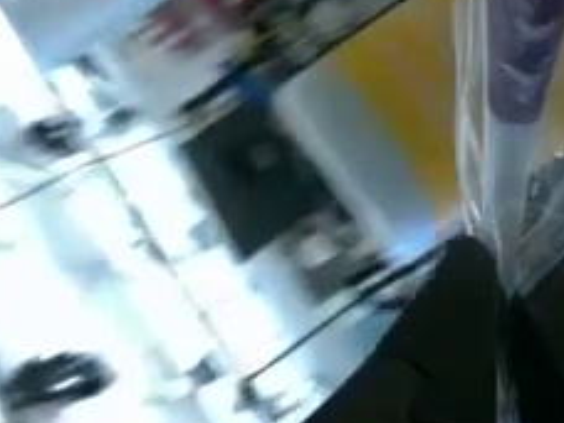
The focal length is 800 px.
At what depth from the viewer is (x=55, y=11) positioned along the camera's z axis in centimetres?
368.7

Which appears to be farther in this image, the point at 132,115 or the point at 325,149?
the point at 132,115

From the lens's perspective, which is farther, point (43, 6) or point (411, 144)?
point (43, 6)

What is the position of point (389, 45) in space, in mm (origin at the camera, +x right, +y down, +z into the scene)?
(49, -75, 355)

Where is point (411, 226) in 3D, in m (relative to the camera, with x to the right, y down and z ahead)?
(0.058, 0.007, 0.353)

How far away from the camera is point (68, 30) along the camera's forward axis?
3.690 m

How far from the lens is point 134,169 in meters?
3.566

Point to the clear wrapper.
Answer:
(510, 211)

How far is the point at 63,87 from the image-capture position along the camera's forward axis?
3714 millimetres

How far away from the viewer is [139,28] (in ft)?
11.899

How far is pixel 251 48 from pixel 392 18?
3.186m

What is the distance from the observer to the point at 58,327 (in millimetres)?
3429

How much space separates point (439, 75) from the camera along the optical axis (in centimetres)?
34.1

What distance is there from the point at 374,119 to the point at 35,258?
332.0 centimetres

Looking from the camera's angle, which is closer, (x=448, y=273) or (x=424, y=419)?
(x=424, y=419)

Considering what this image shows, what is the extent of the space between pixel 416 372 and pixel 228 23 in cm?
356.4

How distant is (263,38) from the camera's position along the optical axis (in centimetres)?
347.9

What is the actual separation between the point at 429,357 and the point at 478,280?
0.84 inches
